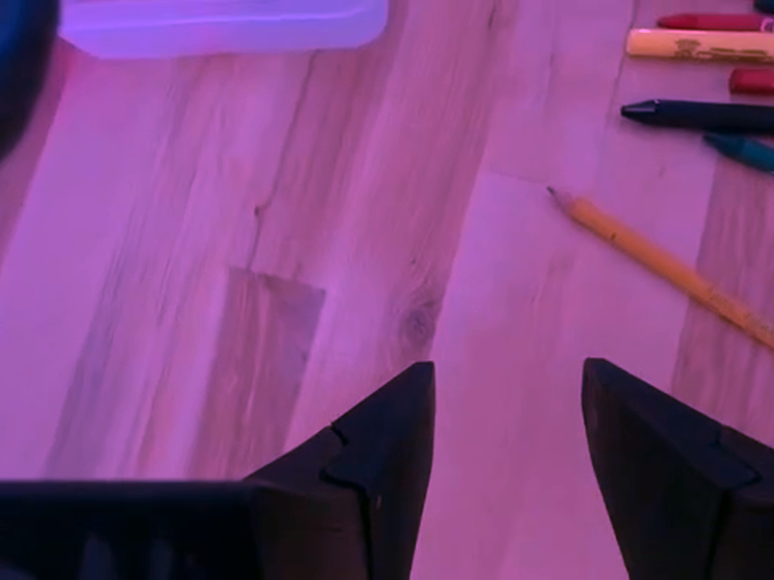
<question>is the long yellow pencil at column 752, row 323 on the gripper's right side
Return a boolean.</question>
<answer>True</answer>
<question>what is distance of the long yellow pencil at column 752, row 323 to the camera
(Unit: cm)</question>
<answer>18.6</answer>
